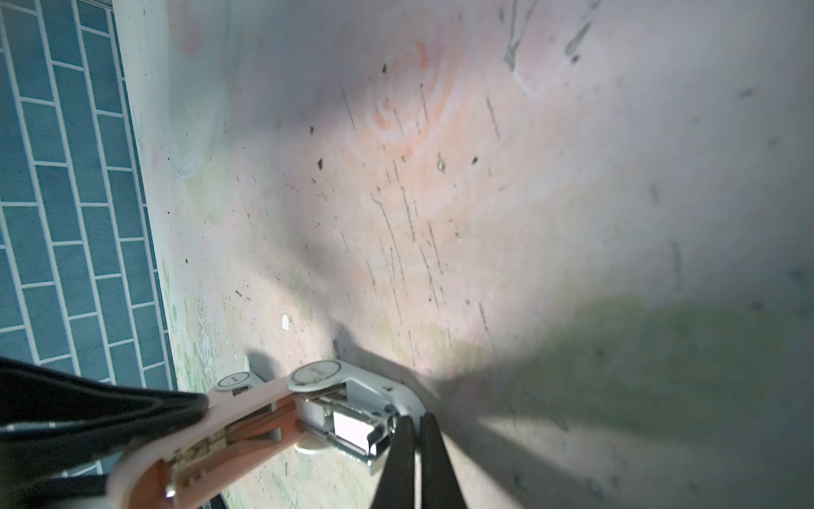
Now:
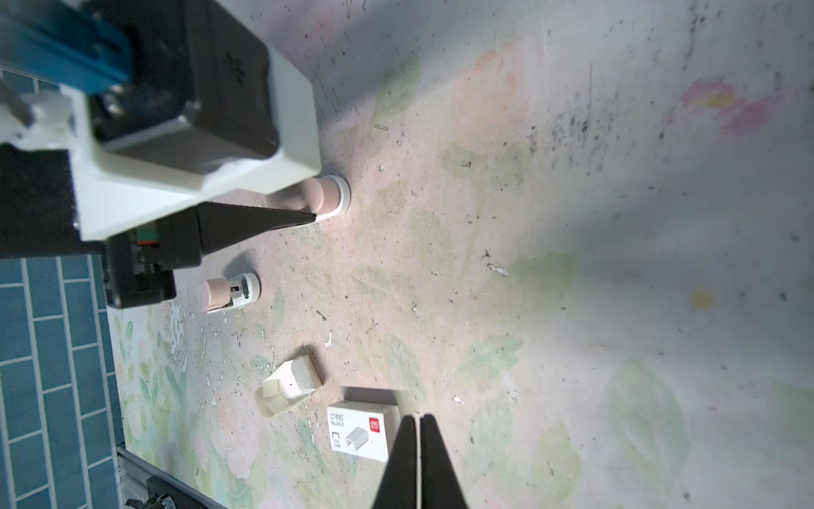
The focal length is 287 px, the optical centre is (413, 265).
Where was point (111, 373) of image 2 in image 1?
[167, 331]
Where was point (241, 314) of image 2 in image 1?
hidden
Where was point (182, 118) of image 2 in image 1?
moved
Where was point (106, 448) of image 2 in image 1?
hidden
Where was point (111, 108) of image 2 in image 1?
moved
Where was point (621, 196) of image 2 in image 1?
out of view
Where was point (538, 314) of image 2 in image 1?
out of view
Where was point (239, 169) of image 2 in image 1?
moved
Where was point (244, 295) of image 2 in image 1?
hidden
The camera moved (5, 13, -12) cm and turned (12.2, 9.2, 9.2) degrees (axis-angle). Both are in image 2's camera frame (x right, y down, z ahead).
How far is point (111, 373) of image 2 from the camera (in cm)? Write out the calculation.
Match in image 1: (167, 331)
Lens distortion: small
Without the rotation = (167, 331) rotated by (-12.2, -9.2, -9.2) degrees = (64, 476)
Shift in y = 476 − 373 = 103 px
Pixels from centre = 476 − 265 = 211 px
Depth = (focal length × move down − pixels from centre × move ahead) ÷ shift = (287 × 13 − 211 × (-12)) ÷ 103 = (3731 − (-2532)) ÷ 103 = 6263 ÷ 103 = 60.8 cm
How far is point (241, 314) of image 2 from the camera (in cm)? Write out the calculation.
Match in image 1: hidden, so can't triangulate
Depth by eye ≈ 29.8 cm
